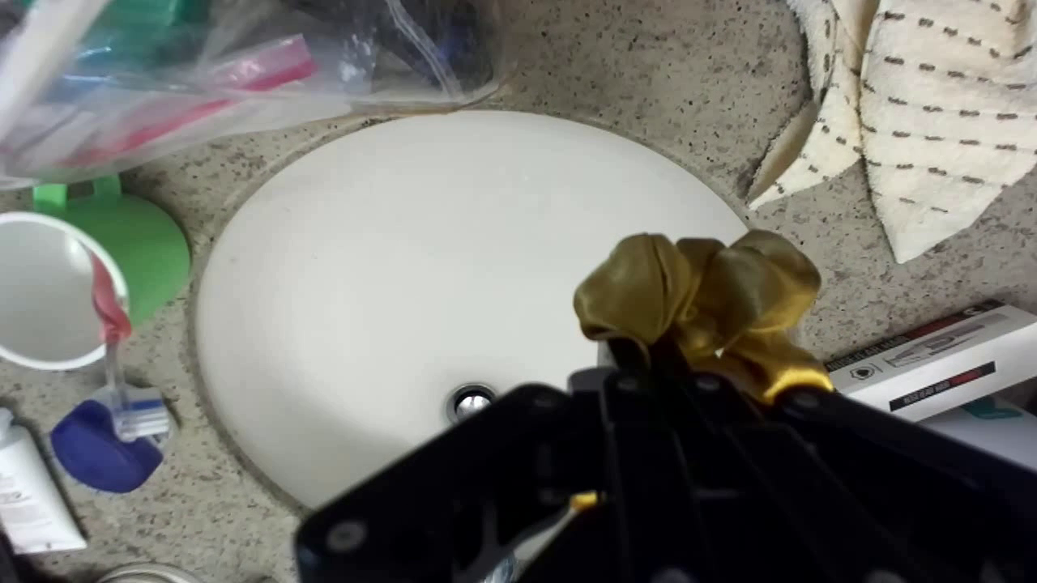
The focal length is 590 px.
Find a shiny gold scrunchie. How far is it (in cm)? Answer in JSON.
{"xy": [700, 292], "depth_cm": 16.2}
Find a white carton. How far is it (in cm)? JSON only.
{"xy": [962, 357], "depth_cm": 40.0}
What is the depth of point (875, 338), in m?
0.434
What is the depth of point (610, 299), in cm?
15.9
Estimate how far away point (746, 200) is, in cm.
37.6
